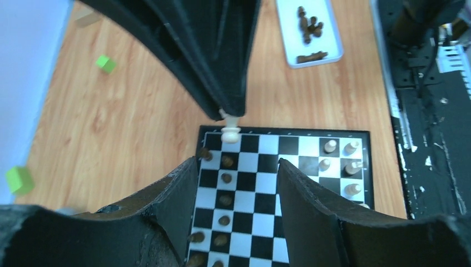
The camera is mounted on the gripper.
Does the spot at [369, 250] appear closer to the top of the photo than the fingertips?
No.
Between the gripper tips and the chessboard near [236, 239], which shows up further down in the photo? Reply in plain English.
The chessboard near [236, 239] is further down in the photo.
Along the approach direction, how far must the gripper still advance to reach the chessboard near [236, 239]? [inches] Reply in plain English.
The approach depth from the fingertips to the chessboard near [236, 239] is about 1.0 inches.
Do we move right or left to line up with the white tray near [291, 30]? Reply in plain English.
To bring the tool in line with the white tray near [291, 30], nudge it right.
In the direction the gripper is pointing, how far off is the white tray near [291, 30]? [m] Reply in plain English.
Measured along the approach axis, the fingertips are short of the white tray near [291, 30] by 0.380 metres.
